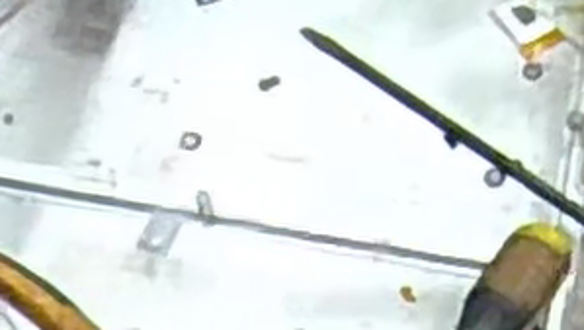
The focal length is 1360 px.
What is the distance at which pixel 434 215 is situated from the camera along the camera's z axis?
525 mm

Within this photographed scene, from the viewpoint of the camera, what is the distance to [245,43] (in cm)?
57.7

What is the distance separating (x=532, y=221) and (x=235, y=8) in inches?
6.56

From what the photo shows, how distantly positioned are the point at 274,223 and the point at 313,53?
8.0cm

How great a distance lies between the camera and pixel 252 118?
1.834 ft

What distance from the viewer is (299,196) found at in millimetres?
540

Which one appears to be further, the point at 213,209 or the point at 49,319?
the point at 213,209

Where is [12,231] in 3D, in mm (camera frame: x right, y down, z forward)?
(-106, 25, 525)

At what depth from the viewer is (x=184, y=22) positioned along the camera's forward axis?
1.921 feet

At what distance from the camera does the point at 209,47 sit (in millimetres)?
579

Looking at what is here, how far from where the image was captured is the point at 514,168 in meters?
0.53

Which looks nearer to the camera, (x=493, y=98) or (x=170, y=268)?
(x=170, y=268)

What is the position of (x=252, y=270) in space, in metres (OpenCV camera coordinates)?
(-0.015, 0.039, 0.510)

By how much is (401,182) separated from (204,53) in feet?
0.34

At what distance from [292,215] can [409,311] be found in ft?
0.23

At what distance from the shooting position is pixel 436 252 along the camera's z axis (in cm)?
51.8

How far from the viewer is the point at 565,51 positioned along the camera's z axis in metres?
0.57

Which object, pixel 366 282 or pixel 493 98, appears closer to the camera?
pixel 366 282

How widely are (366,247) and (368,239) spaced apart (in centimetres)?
1.0

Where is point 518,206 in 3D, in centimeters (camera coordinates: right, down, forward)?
(8.7, 1.6, 52.0)

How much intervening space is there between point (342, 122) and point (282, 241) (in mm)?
62
